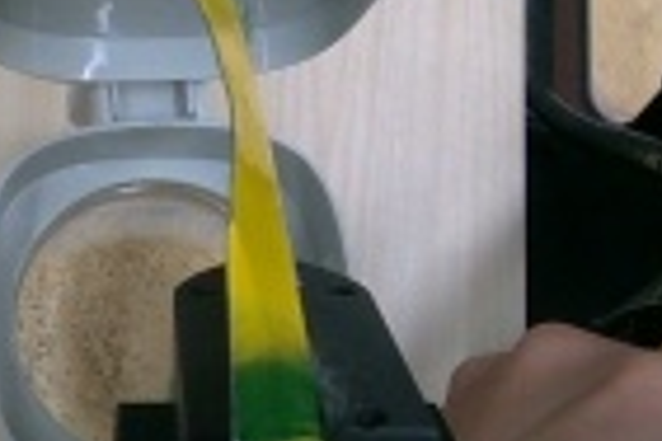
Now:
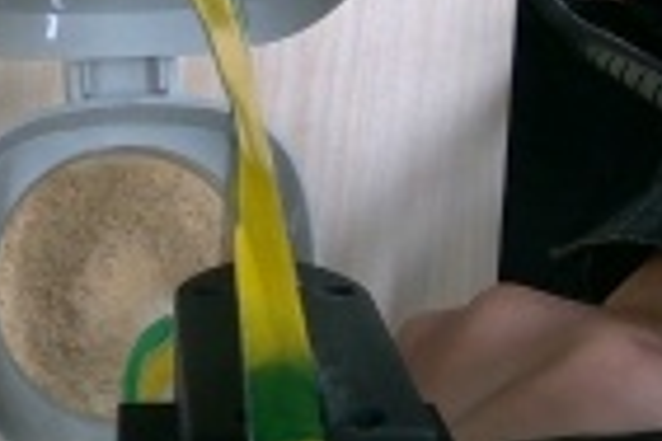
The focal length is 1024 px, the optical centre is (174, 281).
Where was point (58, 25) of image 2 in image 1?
[90, 48]
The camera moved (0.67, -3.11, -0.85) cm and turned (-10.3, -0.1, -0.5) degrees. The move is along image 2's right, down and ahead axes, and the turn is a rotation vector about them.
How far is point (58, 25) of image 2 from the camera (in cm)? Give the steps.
Match in image 1: (90, 48)
Lens distortion: small
With the camera's turn undone = (90, 48) rotated by (10.3, 0.1, 0.5) degrees = (90, -157)
Parallax in y = -157 - 25 = -182 px
Pixels from centre = -157 - 281 = -438 px
Depth = (focal length * move down - pixels from centre * move ahead) / parallax = (1024 * (-3.11) - (-438) * (-0.85)) / (-182) = (-3184.64 - 372.3) / (-182) = -3556.94 / (-182) = 19.5 cm
